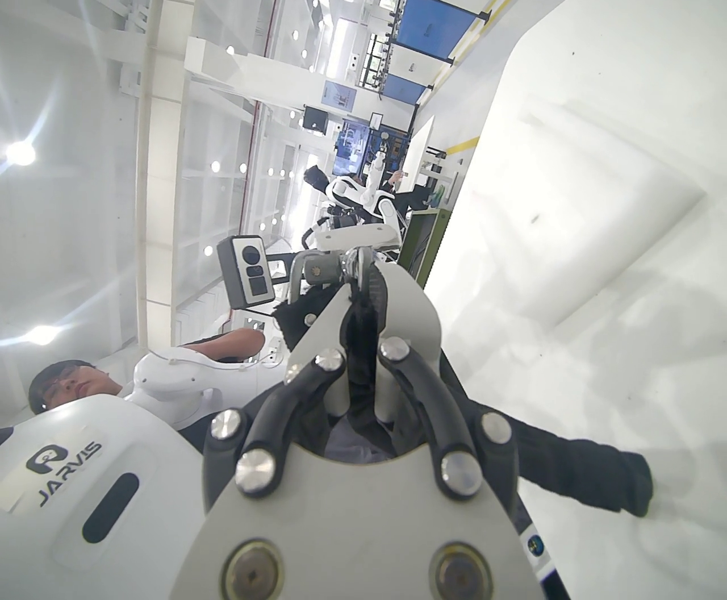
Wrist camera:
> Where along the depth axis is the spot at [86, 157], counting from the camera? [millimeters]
3023 mm.
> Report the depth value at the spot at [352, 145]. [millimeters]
4882 mm.
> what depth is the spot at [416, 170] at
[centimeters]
220.7 cm.
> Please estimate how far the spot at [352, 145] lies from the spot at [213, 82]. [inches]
93.0 in.
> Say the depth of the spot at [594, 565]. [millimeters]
174 mm.
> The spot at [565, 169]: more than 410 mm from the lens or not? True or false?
False.
